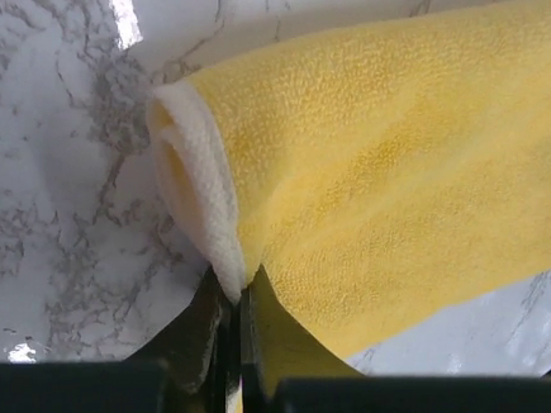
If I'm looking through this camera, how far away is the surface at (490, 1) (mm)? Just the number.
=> 168
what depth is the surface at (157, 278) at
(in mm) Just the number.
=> 141
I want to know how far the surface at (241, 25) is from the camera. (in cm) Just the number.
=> 12.0
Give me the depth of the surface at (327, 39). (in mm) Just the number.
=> 123
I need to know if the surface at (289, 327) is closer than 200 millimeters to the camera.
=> yes
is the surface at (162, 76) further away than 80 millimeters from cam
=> yes
